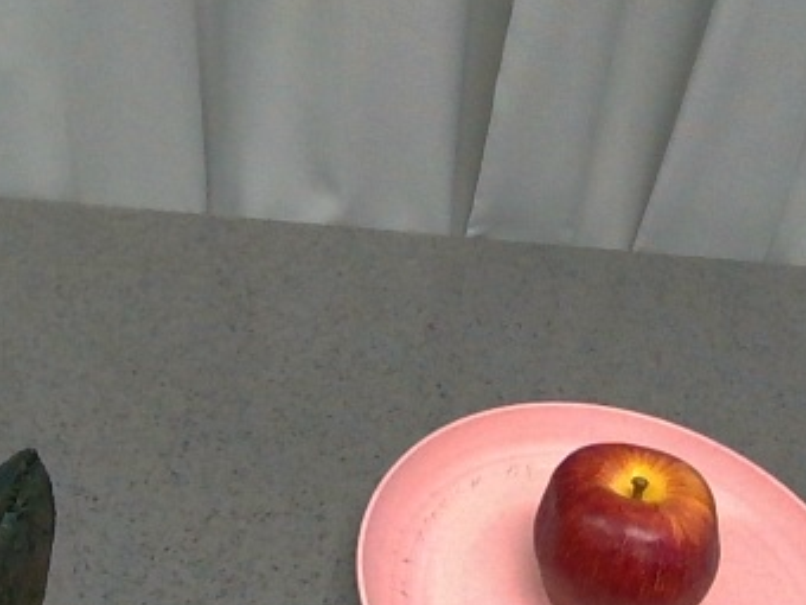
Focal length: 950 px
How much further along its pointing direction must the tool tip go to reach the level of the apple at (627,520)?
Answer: Approximately 20.7 centimeters.
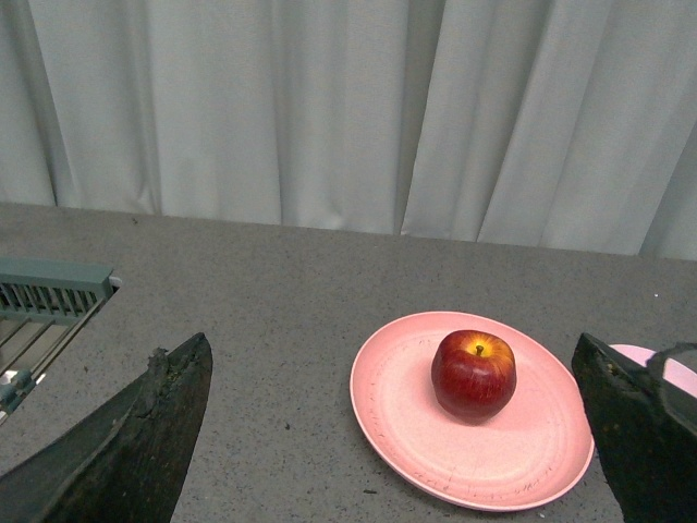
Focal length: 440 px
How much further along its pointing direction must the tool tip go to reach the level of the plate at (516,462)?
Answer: Approximately 16.6 centimeters.
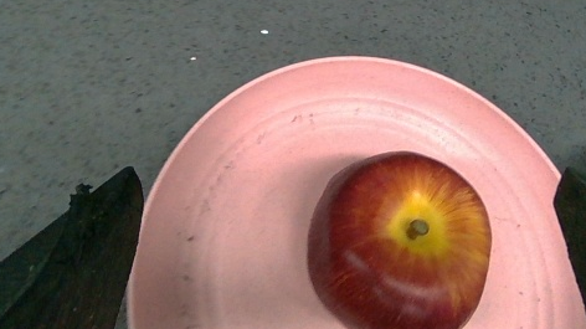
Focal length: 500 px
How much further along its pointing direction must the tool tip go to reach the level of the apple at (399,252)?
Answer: Approximately 5.2 centimeters.
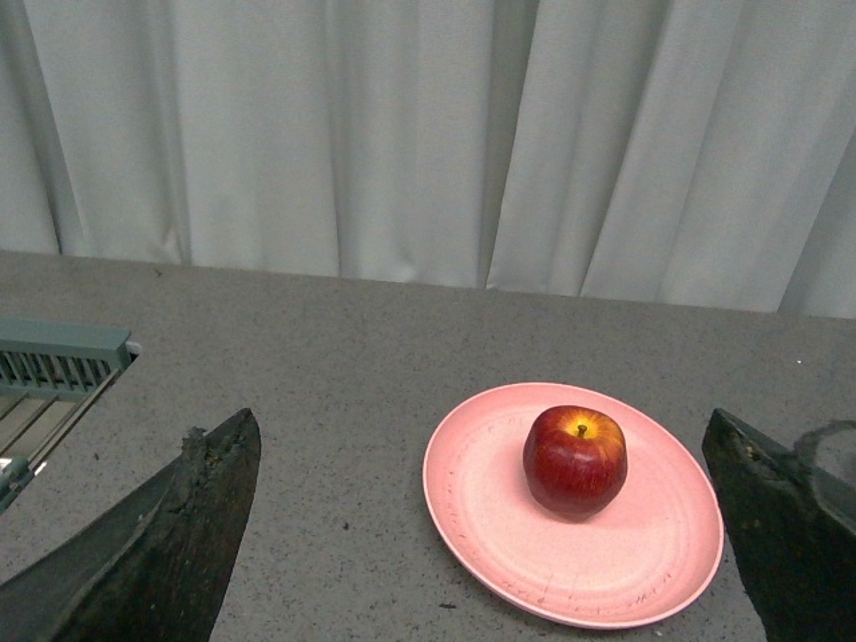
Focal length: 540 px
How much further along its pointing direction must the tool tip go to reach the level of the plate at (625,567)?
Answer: Approximately 16.5 centimeters.
